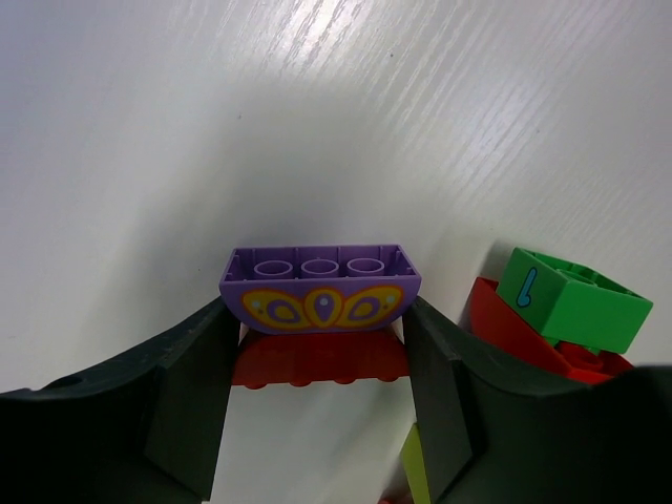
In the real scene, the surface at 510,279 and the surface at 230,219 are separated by 103 millimetres, point to point.
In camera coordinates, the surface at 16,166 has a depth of 136 millimetres.
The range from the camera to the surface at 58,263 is 148 millimetres.
